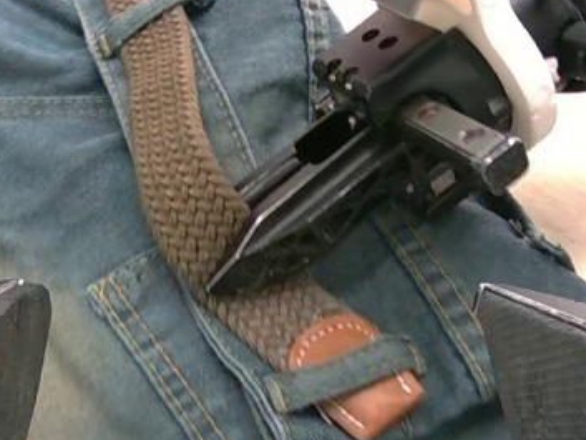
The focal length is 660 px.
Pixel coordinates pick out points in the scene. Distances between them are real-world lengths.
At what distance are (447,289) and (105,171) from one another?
0.119 m

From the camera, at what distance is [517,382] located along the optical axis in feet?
0.333

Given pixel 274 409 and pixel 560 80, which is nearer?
pixel 274 409

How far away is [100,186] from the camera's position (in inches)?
8.63

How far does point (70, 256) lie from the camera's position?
0.201m

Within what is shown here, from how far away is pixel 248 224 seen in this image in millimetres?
194

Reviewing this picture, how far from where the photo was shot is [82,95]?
0.247 m

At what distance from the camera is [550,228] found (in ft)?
0.783

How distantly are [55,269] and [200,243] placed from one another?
0.047 m

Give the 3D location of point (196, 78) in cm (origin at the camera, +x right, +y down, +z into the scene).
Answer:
(-3.6, -5.2, 24.7)

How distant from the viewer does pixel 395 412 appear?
16.8cm

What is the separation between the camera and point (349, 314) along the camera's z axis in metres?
0.187

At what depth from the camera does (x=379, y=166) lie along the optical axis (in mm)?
193

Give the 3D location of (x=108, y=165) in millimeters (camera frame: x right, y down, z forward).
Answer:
(-64, -19, 225)

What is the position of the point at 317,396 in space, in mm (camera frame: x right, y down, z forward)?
(6, 46, 168)

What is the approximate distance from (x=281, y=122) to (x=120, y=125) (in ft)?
0.192

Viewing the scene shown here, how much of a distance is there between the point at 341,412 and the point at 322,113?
10.9 centimetres

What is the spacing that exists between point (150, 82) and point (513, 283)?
5.52 inches

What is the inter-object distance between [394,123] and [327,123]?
0.027m

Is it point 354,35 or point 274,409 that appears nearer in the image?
point 274,409
